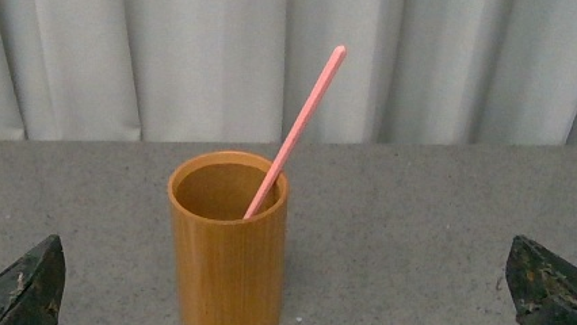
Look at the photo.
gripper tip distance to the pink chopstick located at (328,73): 0.270 metres
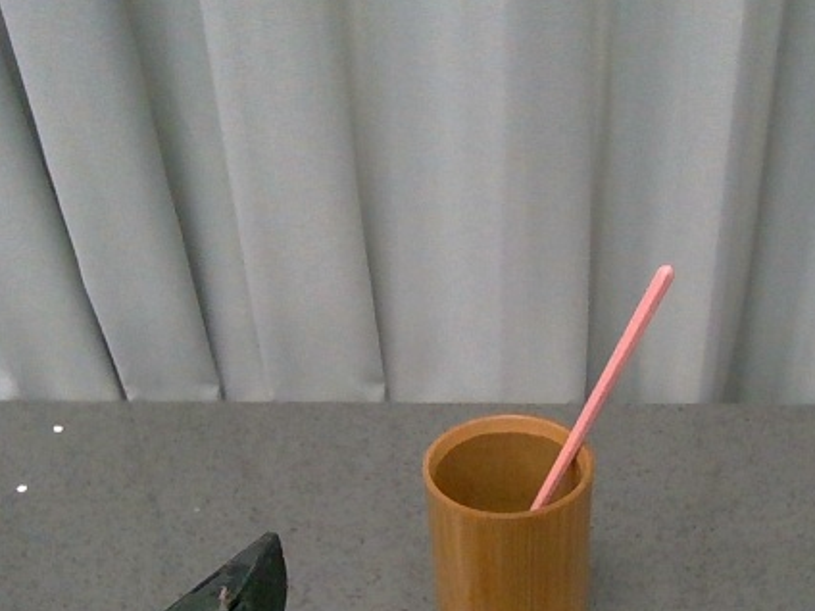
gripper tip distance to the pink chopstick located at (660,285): 0.272 metres
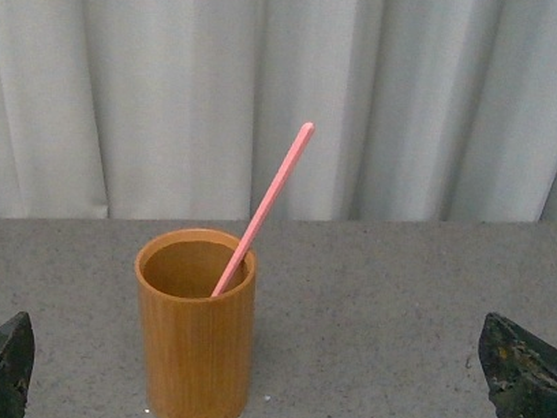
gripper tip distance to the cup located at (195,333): 0.255 metres
